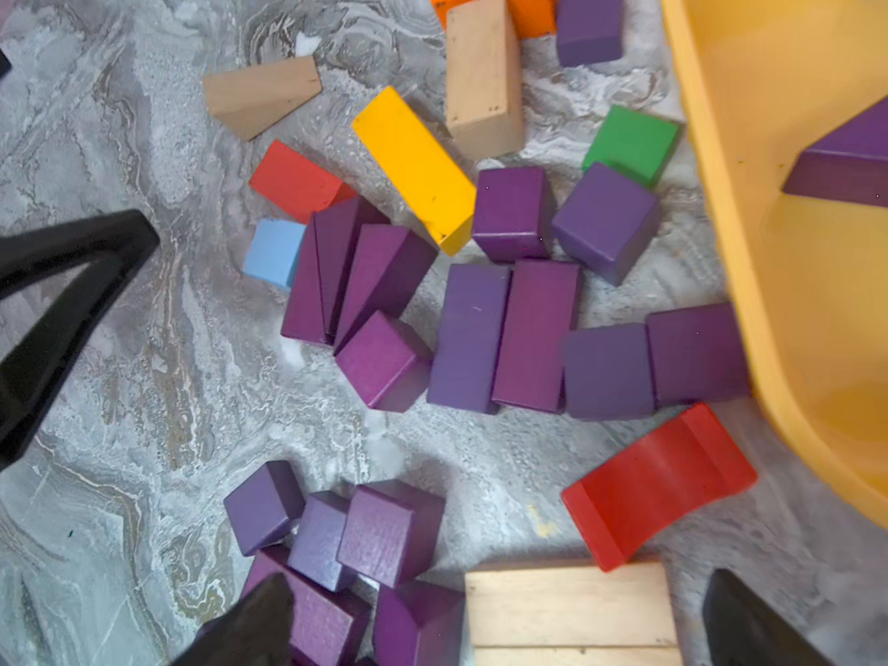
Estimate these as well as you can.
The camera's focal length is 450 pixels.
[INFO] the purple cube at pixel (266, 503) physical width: 3.5 cm
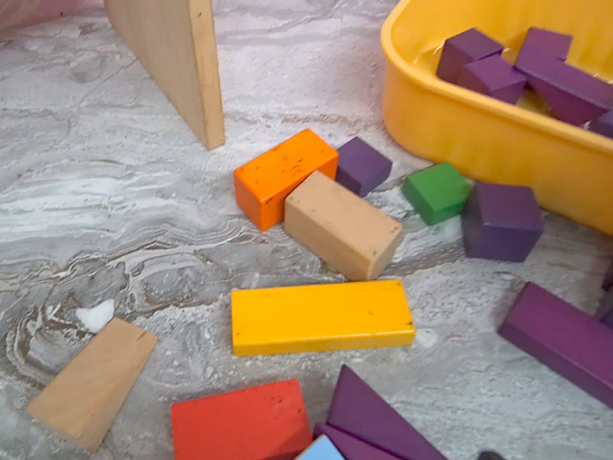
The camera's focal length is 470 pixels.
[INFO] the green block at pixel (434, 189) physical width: 3.7 cm
